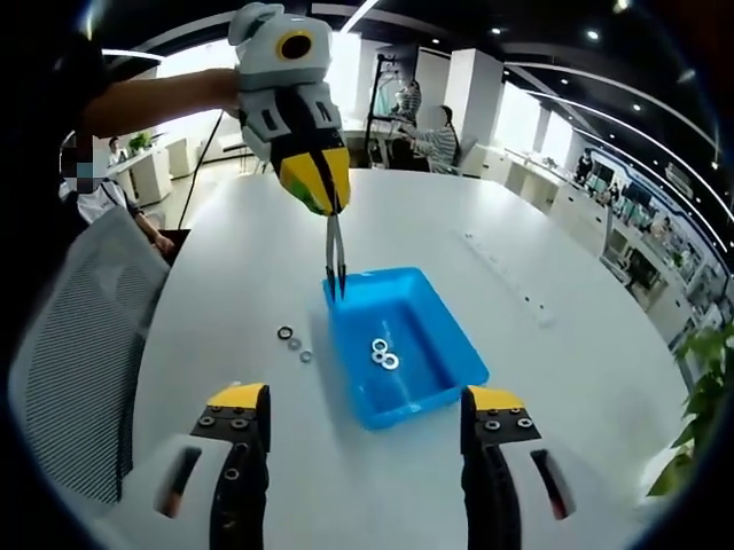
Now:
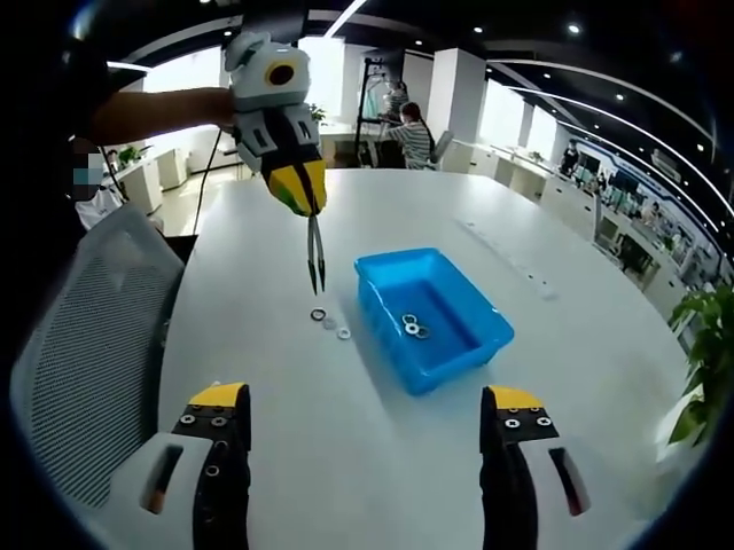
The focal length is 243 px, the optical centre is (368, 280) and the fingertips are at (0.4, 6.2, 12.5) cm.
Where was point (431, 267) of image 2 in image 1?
[411, 288]
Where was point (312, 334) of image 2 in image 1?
[277, 353]
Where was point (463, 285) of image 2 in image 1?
[441, 313]
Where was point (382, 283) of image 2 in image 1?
[353, 303]
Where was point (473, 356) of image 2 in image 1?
[443, 397]
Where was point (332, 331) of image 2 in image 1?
[296, 352]
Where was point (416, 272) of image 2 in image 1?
[395, 292]
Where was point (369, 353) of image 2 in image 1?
[332, 380]
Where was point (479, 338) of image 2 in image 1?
[454, 375]
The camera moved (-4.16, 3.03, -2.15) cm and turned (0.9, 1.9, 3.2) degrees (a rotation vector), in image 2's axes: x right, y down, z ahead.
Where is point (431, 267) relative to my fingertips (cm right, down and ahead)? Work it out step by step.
Same point in image 1: (411, 288)
Lens distortion: small
Corrected for the turn = (411, 288) rotated by (-0.9, -1.9, -3.2) degrees = (403, 290)
Shift in x = 403 − 431 = -28 px
Pixels from centre = 403 − 368 = 35 px
Depth = (focal length × move right − pixels from centre × move ahead) ÷ shift = (243 × (-4.16) − 35 × (-2.15)) ÷ (-28) = (-1010.88 − (-75.25)) ÷ (-28) = -935.63 ÷ (-28) = 33.4 cm
Right of the camera ≈ 8.9 cm
Down from the camera ≈ -1.8 cm
Offset = (right, down, depth) − fingertips = (8.9, -1.8, 33.4) − (0.4, 6.2, 12.5) = (8.5, -8.0, 20.9) cm
Would closing now pinch that exact spot? no
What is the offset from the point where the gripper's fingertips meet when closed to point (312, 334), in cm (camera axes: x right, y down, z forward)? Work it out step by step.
Same point in image 1: (277, 353)
Lens distortion: too large to triangulate
Depth by eye ≈ 26.1 cm
Right of the camera ≈ -6.2 cm
Down from the camera ≈ 6.0 cm
Offset = (right, down, depth) − fingertips = (-6.2, 6.0, 26.1) − (0.4, 6.2, 12.5) = (-6.6, -0.2, 13.6) cm
Would closing now pinch that exact spot? no
